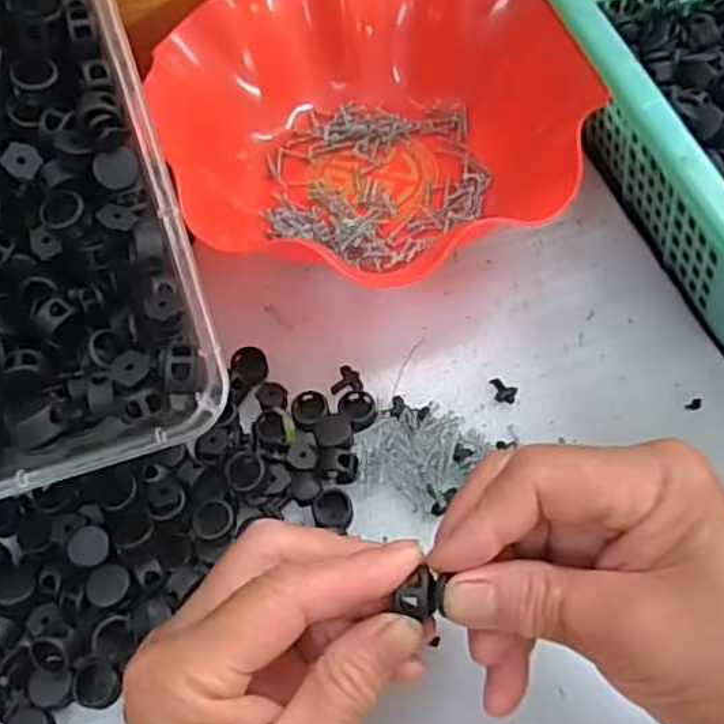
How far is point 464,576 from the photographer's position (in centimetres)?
22.5

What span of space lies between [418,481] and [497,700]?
4.25 inches

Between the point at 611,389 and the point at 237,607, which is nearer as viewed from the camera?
the point at 237,607

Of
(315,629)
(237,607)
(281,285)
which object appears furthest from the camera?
(281,285)

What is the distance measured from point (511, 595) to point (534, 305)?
181 millimetres

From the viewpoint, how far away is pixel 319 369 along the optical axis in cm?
35.9

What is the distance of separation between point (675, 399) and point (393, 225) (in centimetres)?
16.1

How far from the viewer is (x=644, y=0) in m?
0.449

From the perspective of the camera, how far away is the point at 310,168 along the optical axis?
1.407 feet

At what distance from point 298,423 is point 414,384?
5.8cm

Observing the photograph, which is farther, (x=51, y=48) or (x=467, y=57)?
(x=467, y=57)

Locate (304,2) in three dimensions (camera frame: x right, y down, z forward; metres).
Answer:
(-0.033, -0.208, 0.434)

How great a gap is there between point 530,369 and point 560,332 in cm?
2.6

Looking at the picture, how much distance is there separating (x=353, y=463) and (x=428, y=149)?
19.9 centimetres

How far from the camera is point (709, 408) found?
338mm

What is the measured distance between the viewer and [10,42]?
0.272 meters

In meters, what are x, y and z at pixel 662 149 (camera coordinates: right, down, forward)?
(0.116, -0.083, 0.296)

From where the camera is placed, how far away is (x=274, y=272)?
39.3 centimetres

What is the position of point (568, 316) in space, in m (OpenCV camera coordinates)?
(0.099, -0.022, 0.367)

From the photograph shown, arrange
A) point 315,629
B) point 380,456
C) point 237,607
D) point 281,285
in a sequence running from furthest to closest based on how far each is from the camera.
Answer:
point 281,285
point 380,456
point 315,629
point 237,607

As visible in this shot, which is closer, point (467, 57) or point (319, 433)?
point (319, 433)

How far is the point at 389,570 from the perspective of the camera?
22.2cm

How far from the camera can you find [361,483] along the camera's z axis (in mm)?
326
